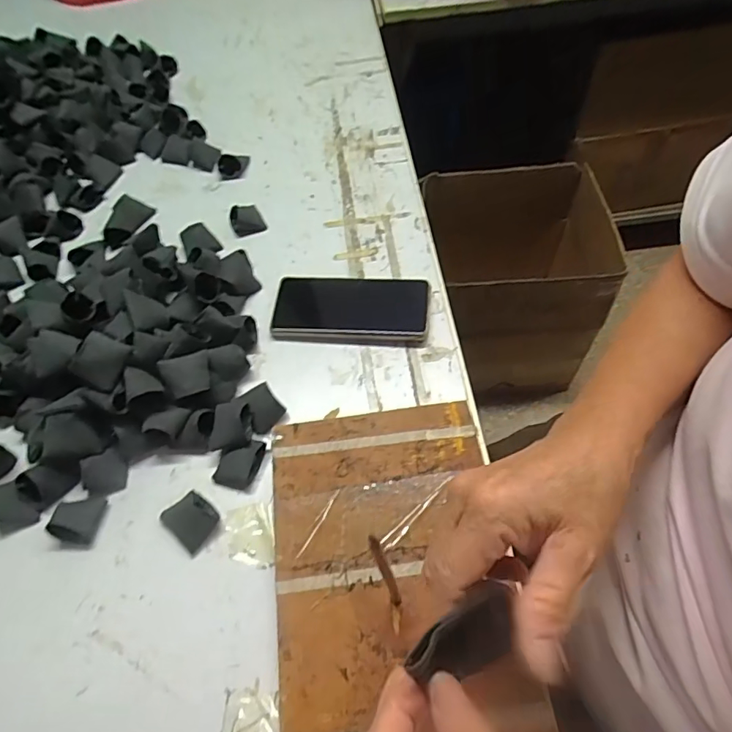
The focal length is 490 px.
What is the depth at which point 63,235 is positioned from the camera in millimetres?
605

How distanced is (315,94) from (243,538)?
2.118 feet

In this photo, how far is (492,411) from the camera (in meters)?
1.288

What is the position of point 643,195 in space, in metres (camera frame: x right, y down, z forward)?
(0.759, -0.467, 1.345)

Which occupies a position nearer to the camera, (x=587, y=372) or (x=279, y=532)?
(x=279, y=532)

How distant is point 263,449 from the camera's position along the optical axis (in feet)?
1.454

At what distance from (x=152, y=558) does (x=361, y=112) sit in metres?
0.632

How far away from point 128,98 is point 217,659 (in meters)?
0.760

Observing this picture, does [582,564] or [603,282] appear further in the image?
[603,282]

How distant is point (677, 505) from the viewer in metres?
0.275

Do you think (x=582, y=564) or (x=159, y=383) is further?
(x=159, y=383)

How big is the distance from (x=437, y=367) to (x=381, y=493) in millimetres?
143

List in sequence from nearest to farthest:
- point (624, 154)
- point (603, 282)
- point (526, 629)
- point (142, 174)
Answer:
point (526, 629) → point (142, 174) → point (603, 282) → point (624, 154)

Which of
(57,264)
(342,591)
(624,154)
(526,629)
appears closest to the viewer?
(526,629)

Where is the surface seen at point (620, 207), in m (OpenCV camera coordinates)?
(0.706, -0.440, 1.366)

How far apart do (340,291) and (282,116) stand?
346mm

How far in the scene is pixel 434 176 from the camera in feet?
3.538

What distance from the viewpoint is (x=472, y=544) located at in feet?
0.691

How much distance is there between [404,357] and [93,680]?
362mm

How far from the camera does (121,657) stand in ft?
1.201

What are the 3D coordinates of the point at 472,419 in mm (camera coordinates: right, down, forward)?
(97, 48, 446)

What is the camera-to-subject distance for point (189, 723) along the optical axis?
34.3 cm

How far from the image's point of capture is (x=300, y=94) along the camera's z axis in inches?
29.22
